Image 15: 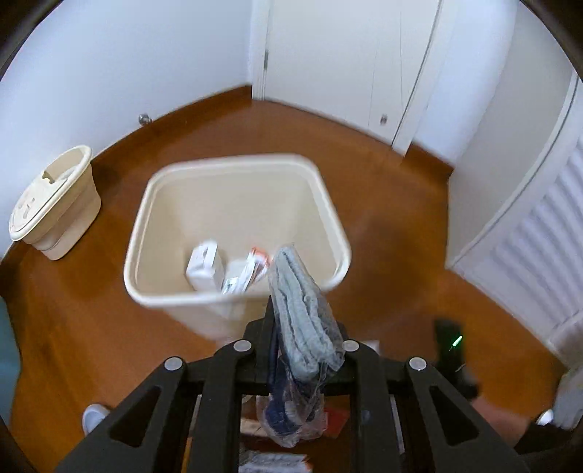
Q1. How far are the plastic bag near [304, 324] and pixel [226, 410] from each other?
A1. Around 0.045 m

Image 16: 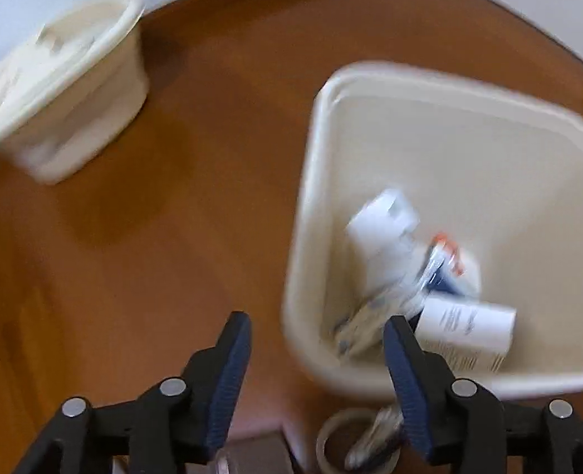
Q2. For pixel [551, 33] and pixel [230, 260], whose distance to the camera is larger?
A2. Pixel [551, 33]

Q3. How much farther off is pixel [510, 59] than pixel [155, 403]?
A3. Around 0.530 m

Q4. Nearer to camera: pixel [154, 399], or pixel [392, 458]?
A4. Pixel [154, 399]

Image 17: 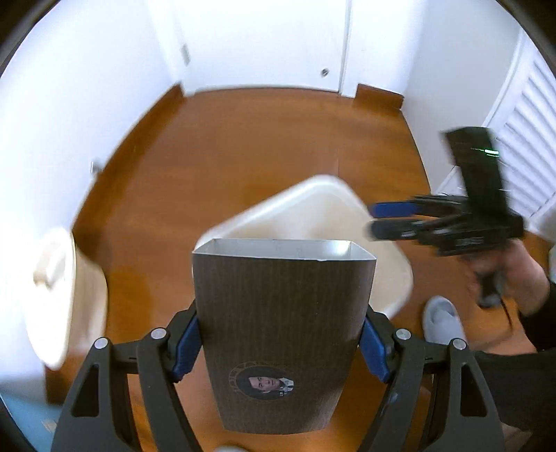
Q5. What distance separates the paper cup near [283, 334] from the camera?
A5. Around 0.085 m

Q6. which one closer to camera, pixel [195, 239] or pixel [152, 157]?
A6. Pixel [195, 239]

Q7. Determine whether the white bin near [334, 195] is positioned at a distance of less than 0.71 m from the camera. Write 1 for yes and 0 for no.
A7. 1

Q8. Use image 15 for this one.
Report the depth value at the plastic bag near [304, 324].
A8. Around 0.082 m

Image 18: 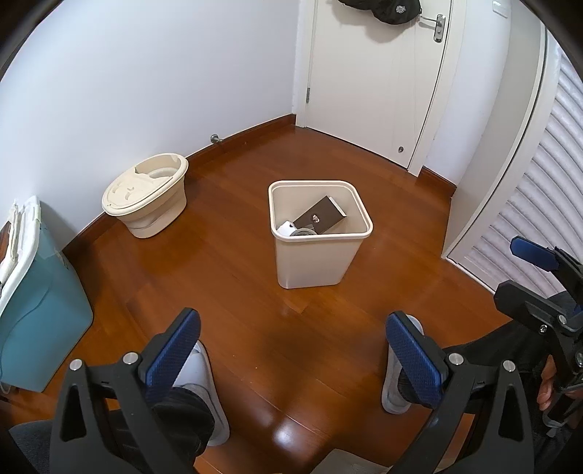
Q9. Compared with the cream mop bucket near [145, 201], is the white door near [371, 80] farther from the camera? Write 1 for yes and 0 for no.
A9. 1

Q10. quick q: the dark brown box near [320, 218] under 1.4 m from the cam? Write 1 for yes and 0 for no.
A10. 1

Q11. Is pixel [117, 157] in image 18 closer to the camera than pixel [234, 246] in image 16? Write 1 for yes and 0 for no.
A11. 0

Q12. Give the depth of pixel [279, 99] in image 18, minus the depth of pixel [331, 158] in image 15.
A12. 0.448 m

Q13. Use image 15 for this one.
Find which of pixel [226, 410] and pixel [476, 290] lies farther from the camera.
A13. Pixel [476, 290]

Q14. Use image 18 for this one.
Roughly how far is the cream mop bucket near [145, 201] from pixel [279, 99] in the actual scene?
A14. Around 1.115 m

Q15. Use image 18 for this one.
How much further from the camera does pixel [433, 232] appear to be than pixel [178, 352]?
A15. Around 0.780 m

